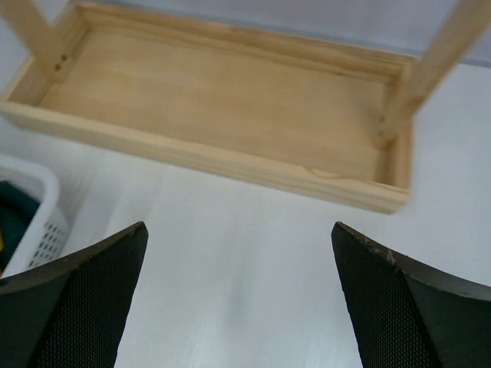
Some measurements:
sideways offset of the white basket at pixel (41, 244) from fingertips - Left: 216 mm.
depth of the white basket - 321 mm.
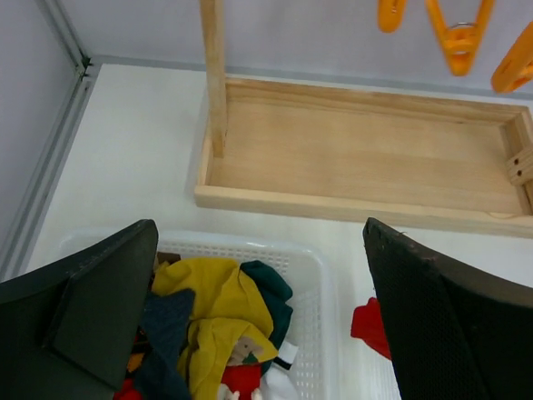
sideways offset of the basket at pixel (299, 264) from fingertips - Right: 55 mm.
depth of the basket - 455 mm.
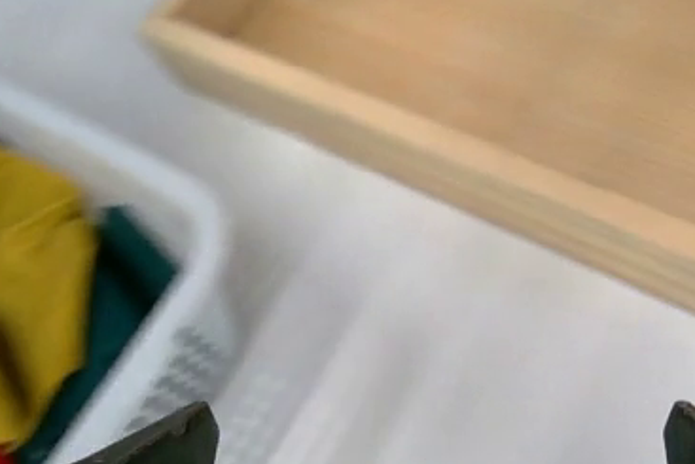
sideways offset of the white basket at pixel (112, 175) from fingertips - Left: 147 mm.
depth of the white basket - 325 mm.
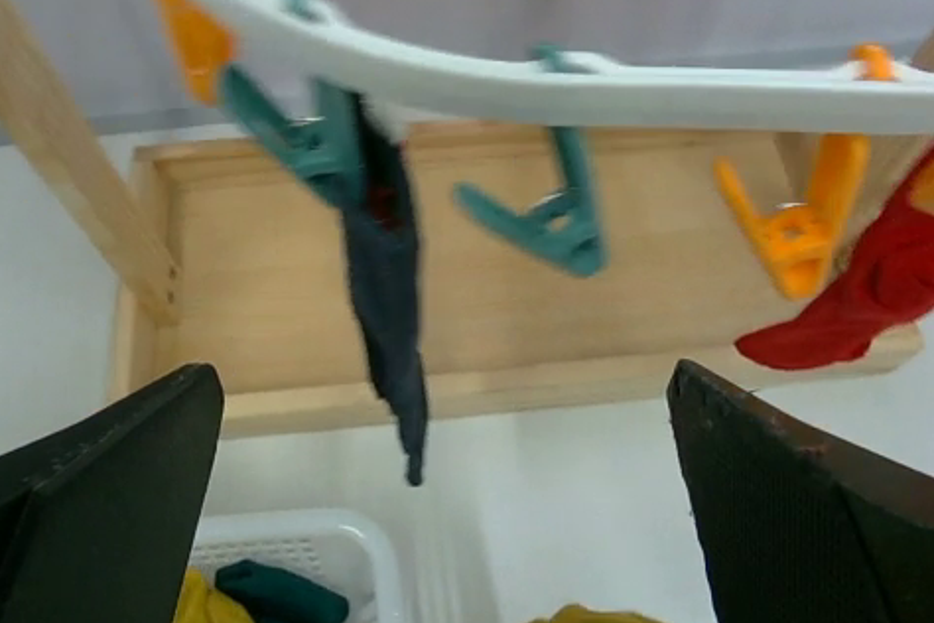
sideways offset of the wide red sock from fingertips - Right: 186 mm.
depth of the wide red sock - 298 mm.
